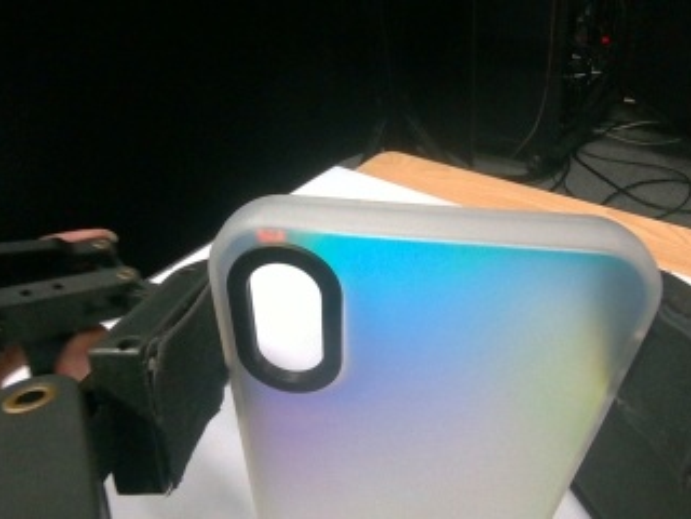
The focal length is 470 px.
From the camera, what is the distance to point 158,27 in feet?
3.344

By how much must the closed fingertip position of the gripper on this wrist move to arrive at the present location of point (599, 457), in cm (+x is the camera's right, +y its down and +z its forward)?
(13.0, 10.6, 14.7)

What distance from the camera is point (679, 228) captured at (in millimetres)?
439

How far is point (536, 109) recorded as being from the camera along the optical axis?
1457 millimetres

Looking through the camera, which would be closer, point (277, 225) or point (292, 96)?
point (277, 225)

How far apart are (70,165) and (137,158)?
0.471 feet

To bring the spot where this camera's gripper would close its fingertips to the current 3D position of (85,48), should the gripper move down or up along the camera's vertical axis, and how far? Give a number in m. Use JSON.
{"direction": "up", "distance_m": 0.409}

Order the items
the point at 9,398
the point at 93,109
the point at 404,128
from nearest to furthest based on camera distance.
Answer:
1. the point at 9,398
2. the point at 93,109
3. the point at 404,128

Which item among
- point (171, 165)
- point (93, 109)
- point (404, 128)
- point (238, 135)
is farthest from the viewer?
point (404, 128)

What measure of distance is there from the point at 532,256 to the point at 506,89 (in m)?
1.603

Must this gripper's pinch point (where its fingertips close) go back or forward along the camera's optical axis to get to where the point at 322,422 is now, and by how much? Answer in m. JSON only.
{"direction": "back", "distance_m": 0.028}

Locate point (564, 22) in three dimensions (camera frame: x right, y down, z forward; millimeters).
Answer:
(630, -679, 1312)

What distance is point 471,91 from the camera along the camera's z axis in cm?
140.0

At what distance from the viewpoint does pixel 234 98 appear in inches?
48.30

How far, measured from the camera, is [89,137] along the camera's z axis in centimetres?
96.8

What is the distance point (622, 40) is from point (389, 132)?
987 mm

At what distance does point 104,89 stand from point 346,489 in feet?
3.510

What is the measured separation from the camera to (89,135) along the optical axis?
967 mm

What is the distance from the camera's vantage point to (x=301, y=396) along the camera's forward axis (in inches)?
3.21

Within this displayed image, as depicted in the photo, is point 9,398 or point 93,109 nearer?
point 9,398

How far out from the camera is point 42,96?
0.882m

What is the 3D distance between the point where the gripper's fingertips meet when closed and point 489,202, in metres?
0.442

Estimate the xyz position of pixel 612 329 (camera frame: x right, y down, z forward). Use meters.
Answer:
(0.041, 0.011, 0.069)

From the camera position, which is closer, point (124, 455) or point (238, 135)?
point (124, 455)

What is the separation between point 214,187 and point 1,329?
1136mm

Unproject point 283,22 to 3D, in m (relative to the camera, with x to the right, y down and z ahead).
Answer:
(-0.167, -0.646, 1.284)
